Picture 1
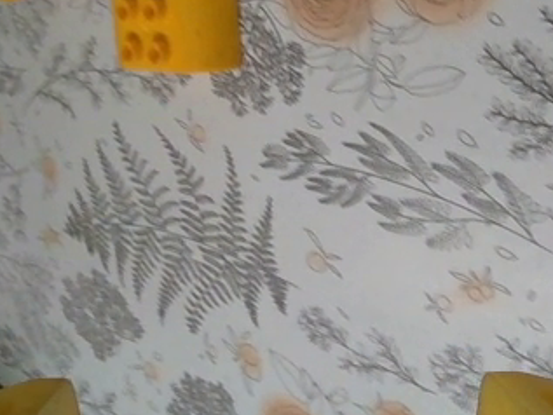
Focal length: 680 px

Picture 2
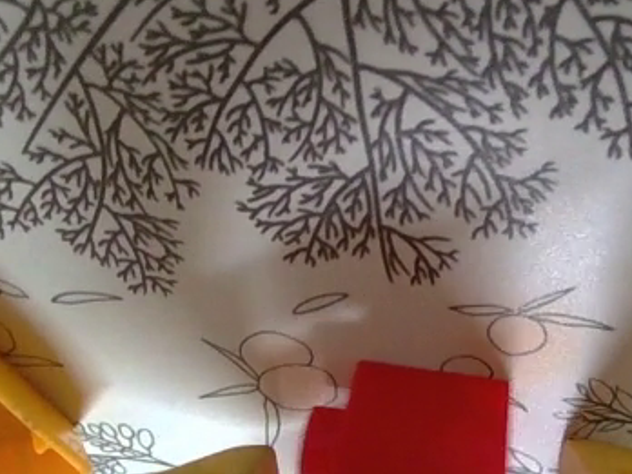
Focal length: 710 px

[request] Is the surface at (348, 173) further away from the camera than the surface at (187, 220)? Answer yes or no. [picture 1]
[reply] No
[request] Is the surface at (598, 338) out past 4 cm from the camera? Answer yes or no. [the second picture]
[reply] Yes
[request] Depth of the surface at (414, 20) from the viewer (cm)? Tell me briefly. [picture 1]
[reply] I'd estimate 20.5 cm.
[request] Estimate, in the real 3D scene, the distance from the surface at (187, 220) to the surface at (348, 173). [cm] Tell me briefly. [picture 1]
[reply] It's about 9.4 cm.
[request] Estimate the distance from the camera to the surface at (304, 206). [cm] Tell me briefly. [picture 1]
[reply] Maybe 25.8 cm.
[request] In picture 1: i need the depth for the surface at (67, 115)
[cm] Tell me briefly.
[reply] Looks like 34.3 cm.
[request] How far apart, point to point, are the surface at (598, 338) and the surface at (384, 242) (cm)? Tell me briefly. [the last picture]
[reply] Roughly 2.7 cm.
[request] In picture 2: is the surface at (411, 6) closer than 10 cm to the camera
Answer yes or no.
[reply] Yes
